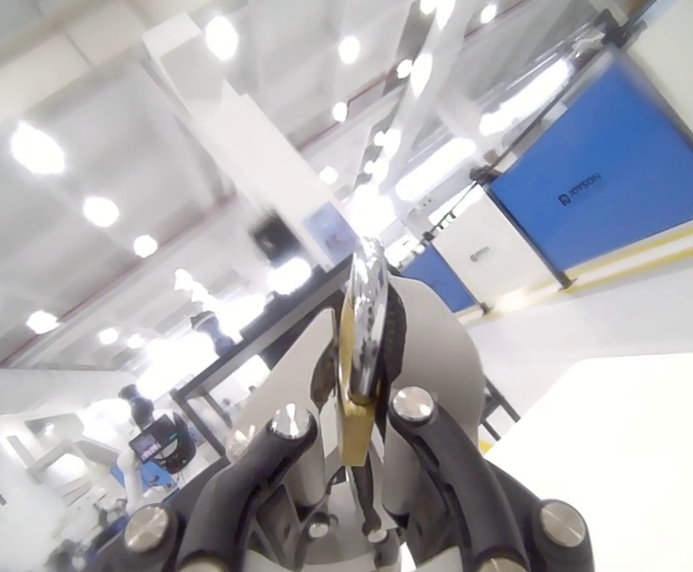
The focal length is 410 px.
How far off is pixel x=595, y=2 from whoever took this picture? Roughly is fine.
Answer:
4.6 meters.
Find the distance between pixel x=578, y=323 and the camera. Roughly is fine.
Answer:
2.5 meters.
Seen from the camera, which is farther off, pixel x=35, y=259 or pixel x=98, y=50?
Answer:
Pixel x=35, y=259.
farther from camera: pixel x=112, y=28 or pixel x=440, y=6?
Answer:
Pixel x=440, y=6.
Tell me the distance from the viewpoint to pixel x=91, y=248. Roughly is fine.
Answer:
4.1 meters.
